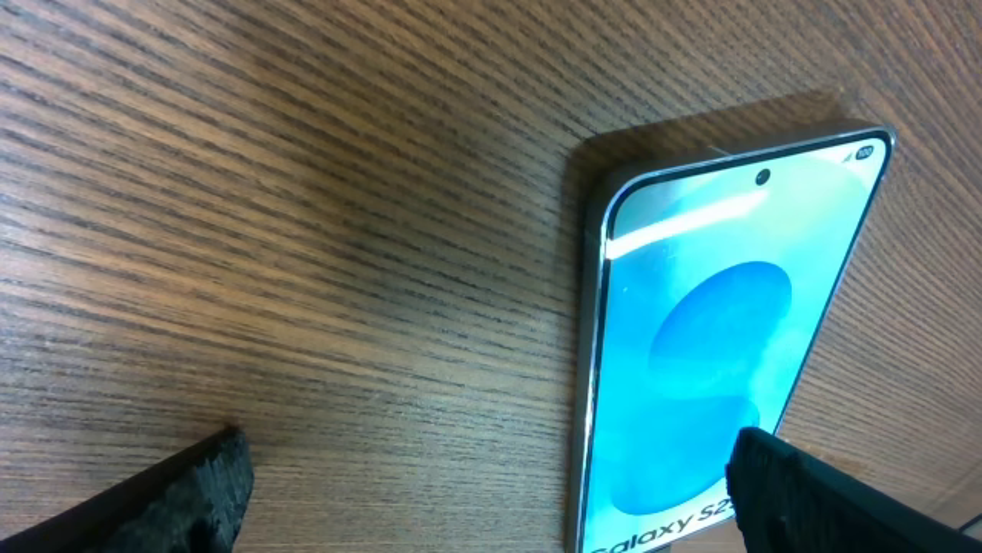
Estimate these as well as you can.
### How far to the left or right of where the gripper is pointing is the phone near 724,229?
right 4.9 centimetres

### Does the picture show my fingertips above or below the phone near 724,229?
below

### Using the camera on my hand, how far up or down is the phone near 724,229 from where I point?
up 3.6 centimetres

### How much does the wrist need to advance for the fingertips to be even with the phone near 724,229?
approximately 2.5 centimetres

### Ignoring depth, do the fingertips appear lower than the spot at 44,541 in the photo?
no

